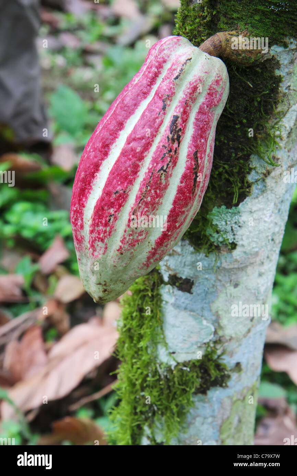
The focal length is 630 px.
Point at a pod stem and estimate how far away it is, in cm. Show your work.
Position in the image: (231, 47)
Opposite edges: (204, 41), (262, 55)
Apparent size = √((262 − 204)² + (55 − 41)²) = 60 px
Physical size ≈ 3.8 cm
Depth = focal length × physical size ÷ apparent size = 630 × 3.8 ÷ 60 = 39.9 cm
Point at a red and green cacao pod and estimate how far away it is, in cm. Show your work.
Position in the image: (146, 167)
Opposite edges: (95, 301), (194, 47)
Apparent size = √((194 − 95)² + (301 − 47)²) = 273 px
Physical size ≈ 16.8 cm
Depth = focal length × physical size ÷ apparent size = 630 × 16.8 ÷ 273 = 38.8 cm
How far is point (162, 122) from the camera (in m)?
0.383
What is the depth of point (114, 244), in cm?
39.5
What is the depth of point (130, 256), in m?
0.396
